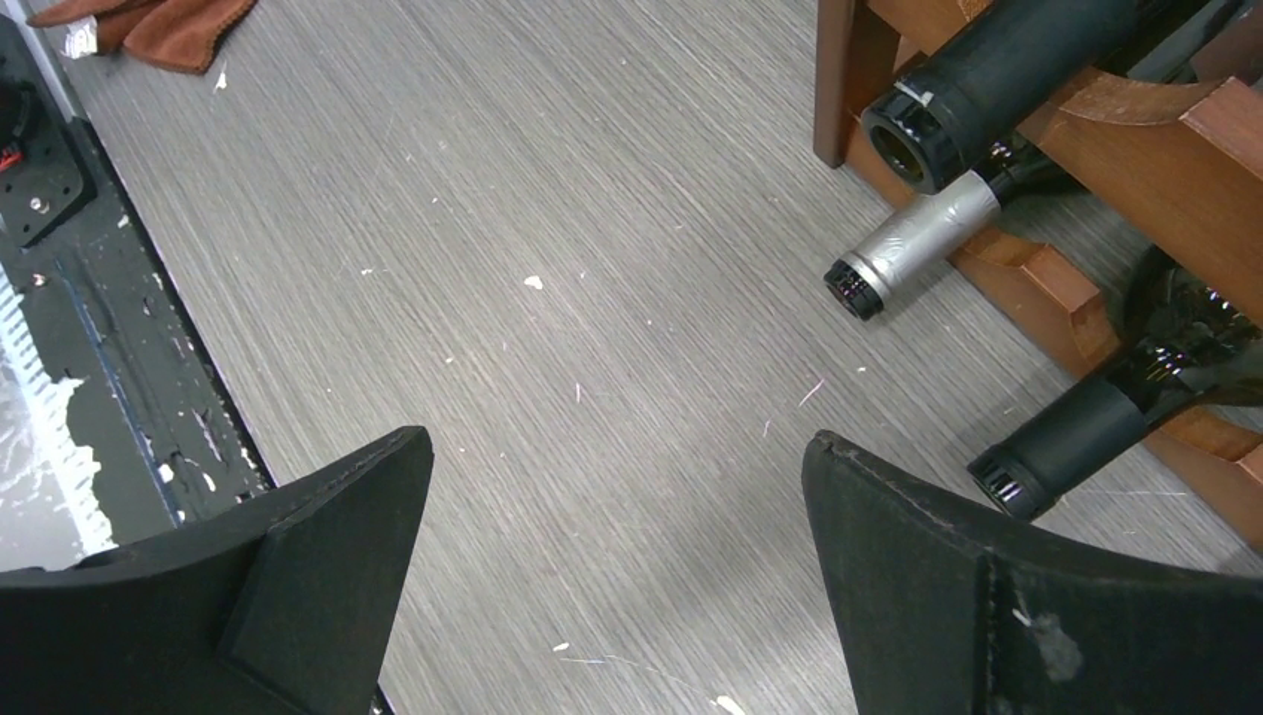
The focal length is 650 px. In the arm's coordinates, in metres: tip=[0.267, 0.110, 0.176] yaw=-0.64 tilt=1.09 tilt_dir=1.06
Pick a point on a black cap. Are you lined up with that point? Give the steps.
Black cap: pixel (852, 291)
Where the gripper would land, going straight down: (694, 471)
Error right in the picture ≈ 0.071 m
Error up in the picture ≈ 0.070 m
Picture right, in the arm's axes = (cos(yaw), sin(yaw)) = (cos(-0.64), sin(-0.64)) = (0.802, -0.597)
Picture up, in the arm's axes = (-sin(yaw), cos(yaw)) = (0.597, 0.802)
Move = error right * picture right + error up * picture up = 0.071 * (0.802, -0.597) + 0.070 * (0.597, 0.802) = (0.099, 0.014) m
New position = tip + move = (0.267, 0.110) + (0.099, 0.014) = (0.366, 0.124) m
Length of the move = sqrt(0.099^2 + 0.014^2) = 0.100 m
Lined up (within 0.02 m)? 0.100 >= 0.02, so no
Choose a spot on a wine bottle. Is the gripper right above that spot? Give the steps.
Wine bottle: pixel (927, 230)
Where the gripper would land, going straight down: (694, 471)
Error right in the picture ≈ 0.100 m
Error up in the picture ≈ 0.092 m
Picture right, in the arm's axes = (cos(yaw), sin(yaw)) = (cos(-0.64), sin(-0.64)) = (0.802, -0.597)
Picture up, in the arm's axes = (-sin(yaw), cos(yaw)) = (0.597, 0.802)
Move = error right * picture right + error up * picture up = 0.100 * (0.802, -0.597) + 0.092 * (0.597, 0.802) = (0.135, 0.014) m
New position = tip + move = (0.267, 0.110) + (0.135, 0.014) = (0.402, 0.124) m
Length of the move = sqrt(0.135^2 + 0.014^2) = 0.136 m
Lined up (within 0.02 m)? 0.136 >= 0.02, so no
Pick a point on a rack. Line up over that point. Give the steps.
Rack: pixel (1155, 142)
Where the gripper would land, going straight down: (694, 471)
Error right in the picture ≈ 0.128 m
Error up in the picture ≈ 0.071 m
Picture right, in the arm's axes = (cos(yaw), sin(yaw)) = (cos(-0.64), sin(-0.64)) = (0.802, -0.597)
Picture up, in the arm's axes = (-sin(yaw), cos(yaw)) = (0.597, 0.802)
Move = error right * picture right + error up * picture up = 0.128 * (0.802, -0.597) + 0.071 * (0.597, 0.802) = (0.145, -0.019) m
New position = tip + move = (0.267, 0.110) + (0.145, -0.019) = (0.412, 0.091) m
Length of the move = sqrt(0.145^2 + (-0.019)^2) = 0.146 m
Lined up to begin with (within 0.02 m)? 0.146 >= 0.02, so no
